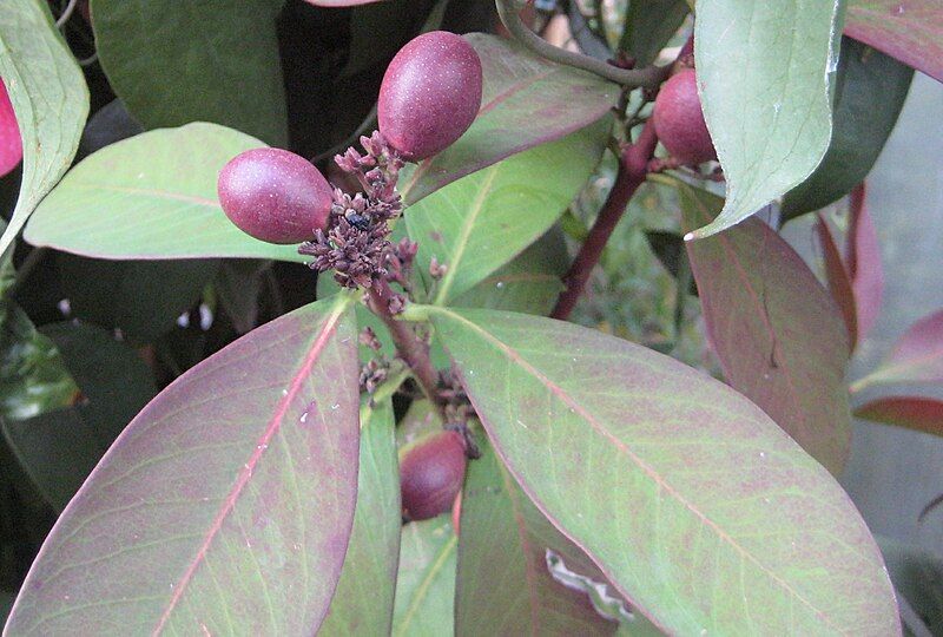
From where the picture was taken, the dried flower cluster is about 7.0 inches away.
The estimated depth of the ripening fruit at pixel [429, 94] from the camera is 6.8 inches.
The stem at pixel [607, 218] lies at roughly 9.7 inches from the camera.
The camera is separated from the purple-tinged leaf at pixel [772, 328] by 8.8 inches.
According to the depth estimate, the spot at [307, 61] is 10.2 inches from the camera.
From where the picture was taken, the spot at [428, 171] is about 7.4 inches away.
